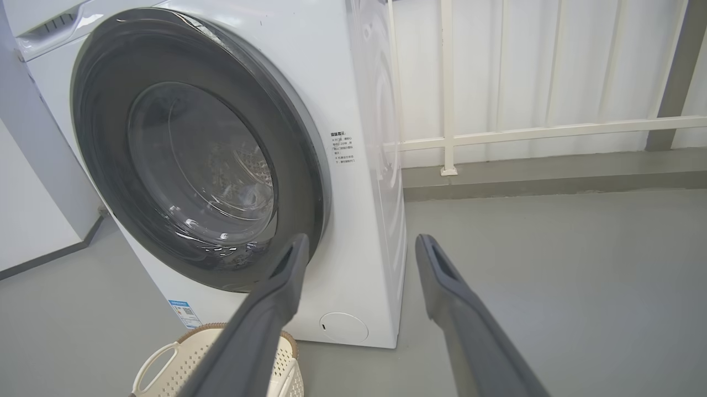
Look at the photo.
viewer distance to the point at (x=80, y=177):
137.9 centimeters.
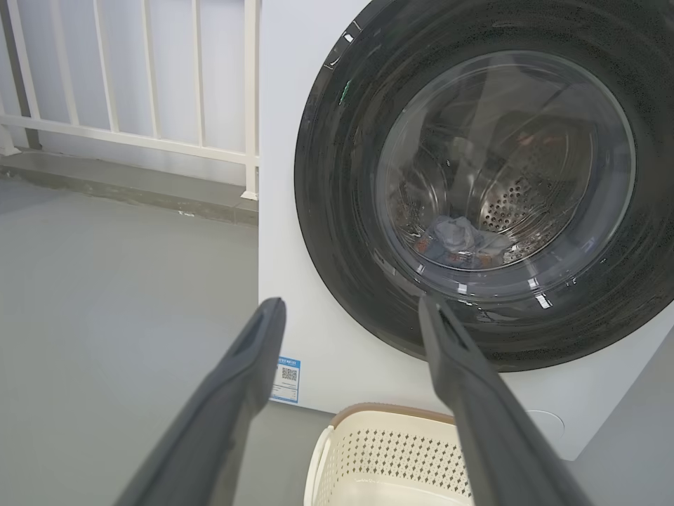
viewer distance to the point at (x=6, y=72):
109.9 centimeters.
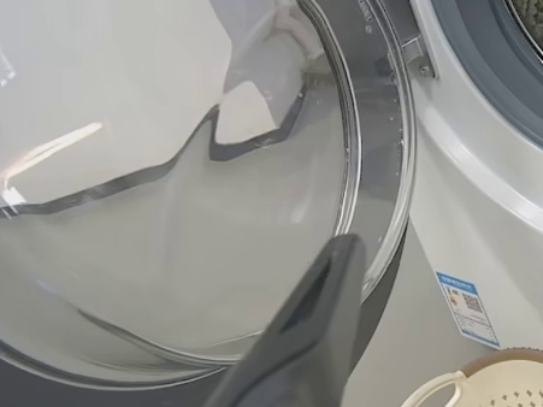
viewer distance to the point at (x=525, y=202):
48.1 centimeters.
